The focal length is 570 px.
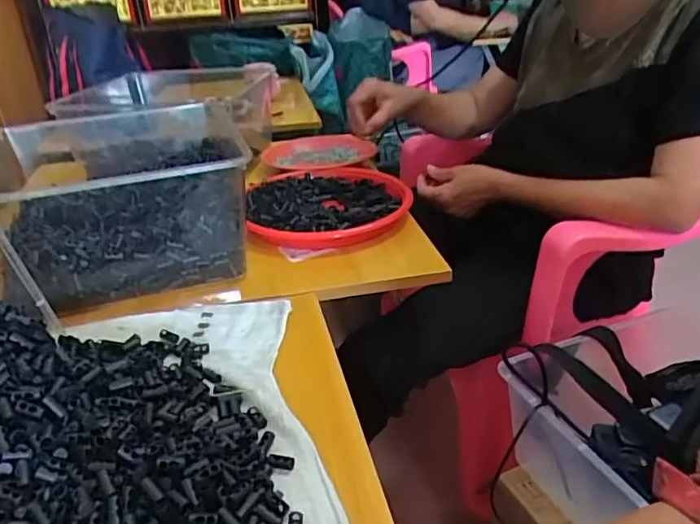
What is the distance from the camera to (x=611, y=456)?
2.173ft

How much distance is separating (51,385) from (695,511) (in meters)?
0.410

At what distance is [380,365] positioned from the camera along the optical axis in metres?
0.704

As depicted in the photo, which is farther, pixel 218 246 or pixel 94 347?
pixel 218 246

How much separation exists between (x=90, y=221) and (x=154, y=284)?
20.8cm

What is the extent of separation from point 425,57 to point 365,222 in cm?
207.4

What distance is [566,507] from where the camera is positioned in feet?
2.189

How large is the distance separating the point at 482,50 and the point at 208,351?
1989 millimetres

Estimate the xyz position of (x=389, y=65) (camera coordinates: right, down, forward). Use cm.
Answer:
(14.0, -69.5, 200.2)

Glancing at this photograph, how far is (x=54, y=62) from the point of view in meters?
1.130

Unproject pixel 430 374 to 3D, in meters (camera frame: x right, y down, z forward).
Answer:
(0.103, 0.144, 0.721)

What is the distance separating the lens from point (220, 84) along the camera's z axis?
1475 mm

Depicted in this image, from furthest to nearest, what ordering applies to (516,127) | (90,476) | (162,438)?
(516,127) → (162,438) → (90,476)

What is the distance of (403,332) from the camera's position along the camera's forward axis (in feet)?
2.361

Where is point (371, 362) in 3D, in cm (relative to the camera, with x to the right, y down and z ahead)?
(2.7, 12.5, 70.2)

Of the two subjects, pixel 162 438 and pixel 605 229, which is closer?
pixel 162 438

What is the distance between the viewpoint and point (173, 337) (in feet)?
1.750

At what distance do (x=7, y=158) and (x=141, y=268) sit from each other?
1.026 ft

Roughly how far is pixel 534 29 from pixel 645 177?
35.1cm

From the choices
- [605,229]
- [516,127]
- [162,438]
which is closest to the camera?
[162,438]

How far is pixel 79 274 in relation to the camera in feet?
1.886

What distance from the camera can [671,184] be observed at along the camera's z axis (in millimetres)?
695

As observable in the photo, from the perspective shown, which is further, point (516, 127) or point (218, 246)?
point (516, 127)
